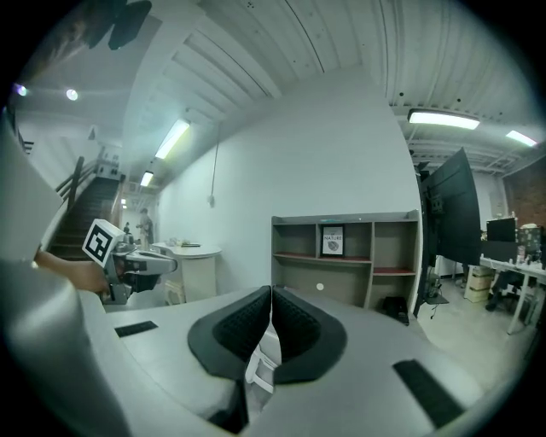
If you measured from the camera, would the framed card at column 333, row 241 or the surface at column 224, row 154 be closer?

framed card at column 333, row 241

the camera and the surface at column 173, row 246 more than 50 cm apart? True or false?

True

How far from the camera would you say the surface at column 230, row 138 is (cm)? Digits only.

151.5

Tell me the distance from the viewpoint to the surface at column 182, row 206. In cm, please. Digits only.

214.4

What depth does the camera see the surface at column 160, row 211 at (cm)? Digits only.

317.7

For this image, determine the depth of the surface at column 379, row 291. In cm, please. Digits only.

60.7

